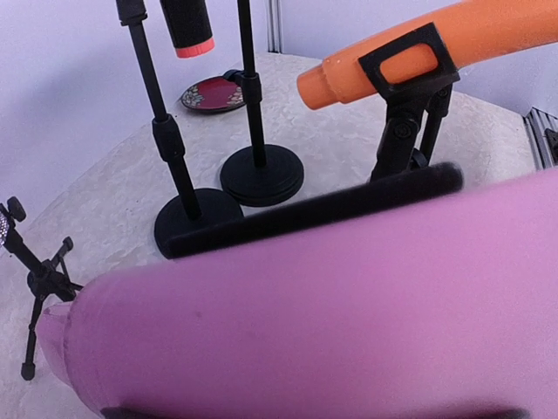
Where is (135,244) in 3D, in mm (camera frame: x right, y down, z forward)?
(-176, 42, 347)

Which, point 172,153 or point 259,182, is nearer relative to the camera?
point 172,153

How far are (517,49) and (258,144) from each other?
30.2 centimetres

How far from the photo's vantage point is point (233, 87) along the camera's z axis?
60.2cm

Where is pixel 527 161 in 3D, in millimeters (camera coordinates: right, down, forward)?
(438, -85, 419)

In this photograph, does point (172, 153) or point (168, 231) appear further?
point (168, 231)

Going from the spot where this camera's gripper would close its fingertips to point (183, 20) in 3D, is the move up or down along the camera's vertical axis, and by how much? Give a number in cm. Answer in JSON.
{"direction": "up", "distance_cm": 19.3}

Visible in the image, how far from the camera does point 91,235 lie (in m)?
0.361

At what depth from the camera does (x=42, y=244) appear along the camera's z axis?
35.2 centimetres

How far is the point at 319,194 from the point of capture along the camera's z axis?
39.0 centimetres

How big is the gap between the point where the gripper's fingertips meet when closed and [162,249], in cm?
27.0

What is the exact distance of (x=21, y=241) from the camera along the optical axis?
20.1 cm

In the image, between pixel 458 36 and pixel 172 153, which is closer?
pixel 458 36

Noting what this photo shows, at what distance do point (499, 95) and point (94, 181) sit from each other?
2.937 ft

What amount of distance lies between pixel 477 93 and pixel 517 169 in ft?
1.099

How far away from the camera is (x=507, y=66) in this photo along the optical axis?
0.538 metres

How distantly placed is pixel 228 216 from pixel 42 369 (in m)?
0.286

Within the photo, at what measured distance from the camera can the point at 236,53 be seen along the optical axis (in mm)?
710

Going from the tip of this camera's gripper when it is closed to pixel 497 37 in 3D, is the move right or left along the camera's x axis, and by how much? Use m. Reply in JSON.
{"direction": "right", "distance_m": 0.104}

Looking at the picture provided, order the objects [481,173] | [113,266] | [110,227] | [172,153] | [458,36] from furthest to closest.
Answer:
[481,173]
[110,227]
[113,266]
[172,153]
[458,36]

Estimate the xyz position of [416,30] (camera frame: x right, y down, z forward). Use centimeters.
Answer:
(6.4, -8.5, 11.9)

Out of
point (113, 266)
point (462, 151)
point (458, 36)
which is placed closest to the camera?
point (458, 36)

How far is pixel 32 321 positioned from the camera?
0.740 feet

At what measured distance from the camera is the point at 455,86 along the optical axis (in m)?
0.653

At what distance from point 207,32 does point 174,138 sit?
0.099 meters

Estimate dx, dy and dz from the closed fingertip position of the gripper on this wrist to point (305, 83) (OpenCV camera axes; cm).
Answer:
(1.3, -12.3, 7.2)

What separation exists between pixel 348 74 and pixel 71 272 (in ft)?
1.230
